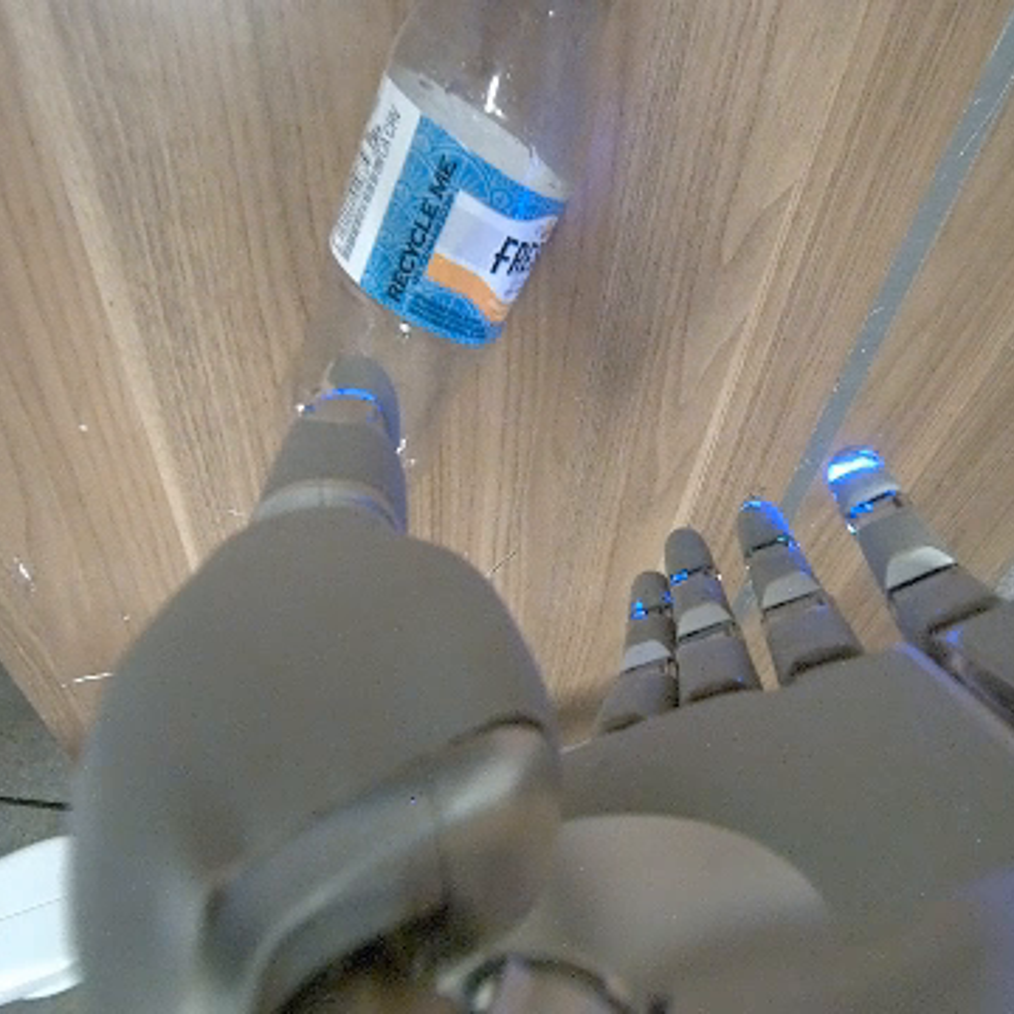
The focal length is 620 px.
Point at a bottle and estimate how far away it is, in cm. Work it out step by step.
Position in the image: (474, 130)
Edge pixels: (350, 179), (545, 244)
Apparent size = √((545 - 350)² + (244 - 179)²) = 206 px
True size ≈ 6.3 cm
Distance from the camera = focal length × true size / apparent size = 620 × 6.3 / 206 = 19.0 cm
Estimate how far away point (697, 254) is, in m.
0.284
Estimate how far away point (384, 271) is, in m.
0.196
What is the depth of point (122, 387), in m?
0.262
